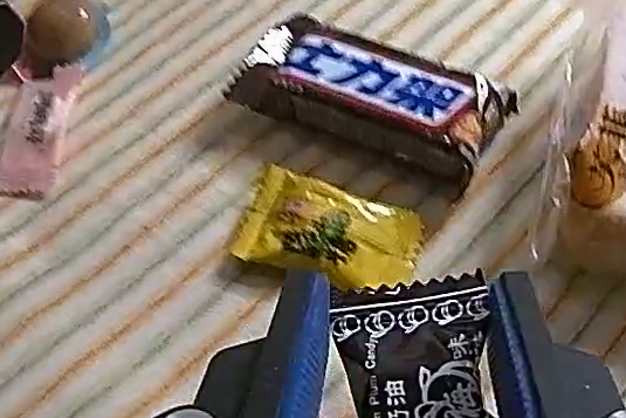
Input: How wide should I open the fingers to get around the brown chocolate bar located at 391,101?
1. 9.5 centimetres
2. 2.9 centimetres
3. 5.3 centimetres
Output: 2
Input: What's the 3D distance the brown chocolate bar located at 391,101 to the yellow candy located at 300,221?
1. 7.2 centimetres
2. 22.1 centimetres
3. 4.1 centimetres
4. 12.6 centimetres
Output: 3
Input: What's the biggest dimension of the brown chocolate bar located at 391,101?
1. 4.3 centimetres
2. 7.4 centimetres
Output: 2
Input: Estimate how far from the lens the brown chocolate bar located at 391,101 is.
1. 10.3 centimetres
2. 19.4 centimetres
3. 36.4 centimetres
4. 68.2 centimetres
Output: 2
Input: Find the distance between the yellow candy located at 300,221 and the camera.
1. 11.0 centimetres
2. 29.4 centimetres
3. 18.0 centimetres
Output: 3
